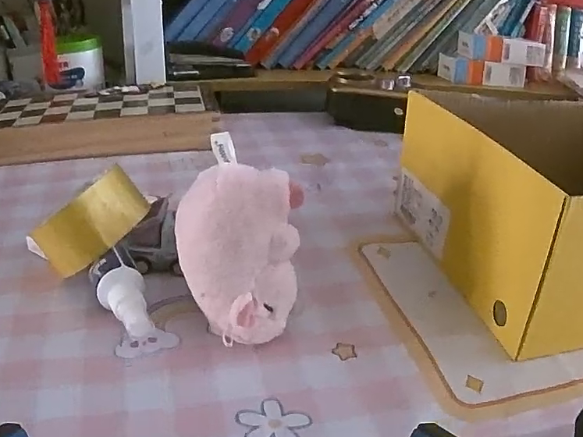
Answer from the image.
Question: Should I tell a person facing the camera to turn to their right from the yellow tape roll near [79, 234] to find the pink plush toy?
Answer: No

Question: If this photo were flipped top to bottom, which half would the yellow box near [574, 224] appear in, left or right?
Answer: Right

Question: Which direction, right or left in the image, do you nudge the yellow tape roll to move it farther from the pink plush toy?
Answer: Left

